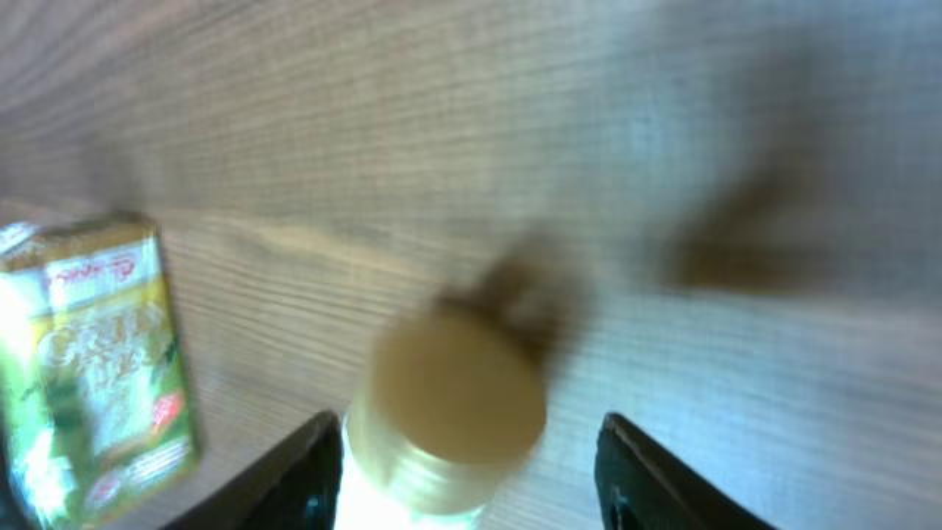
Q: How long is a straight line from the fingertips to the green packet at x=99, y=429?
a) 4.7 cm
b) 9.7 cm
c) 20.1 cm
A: c
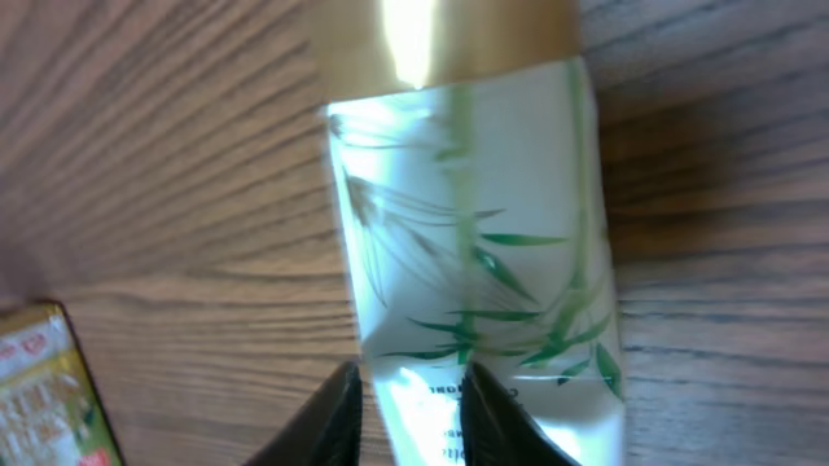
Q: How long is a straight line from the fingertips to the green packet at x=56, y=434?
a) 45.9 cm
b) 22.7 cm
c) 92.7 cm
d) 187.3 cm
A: b
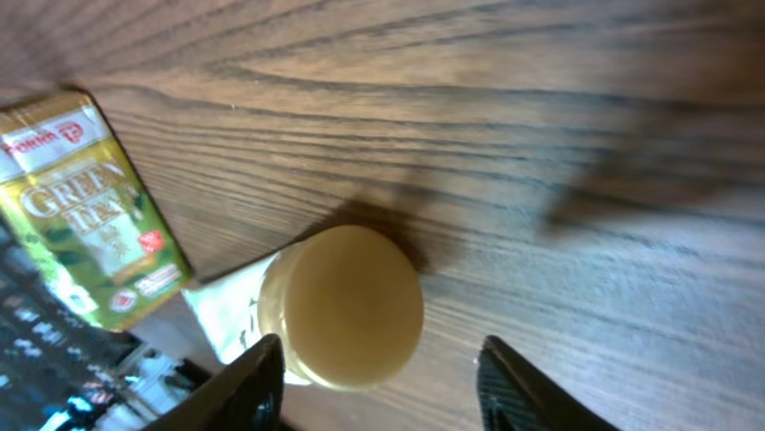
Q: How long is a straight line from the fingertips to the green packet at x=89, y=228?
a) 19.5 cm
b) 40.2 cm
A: a
